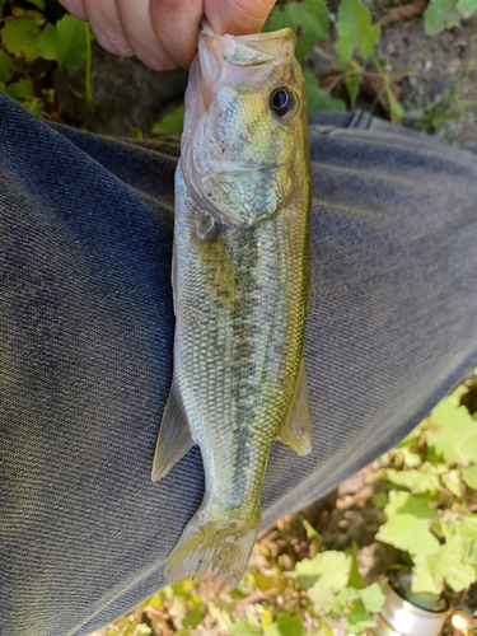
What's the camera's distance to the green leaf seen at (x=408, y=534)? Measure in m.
0.619
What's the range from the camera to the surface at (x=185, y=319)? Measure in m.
0.403
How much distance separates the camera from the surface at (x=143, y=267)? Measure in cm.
42.0
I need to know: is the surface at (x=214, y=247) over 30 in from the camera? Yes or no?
no
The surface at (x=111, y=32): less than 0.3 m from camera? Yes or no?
no
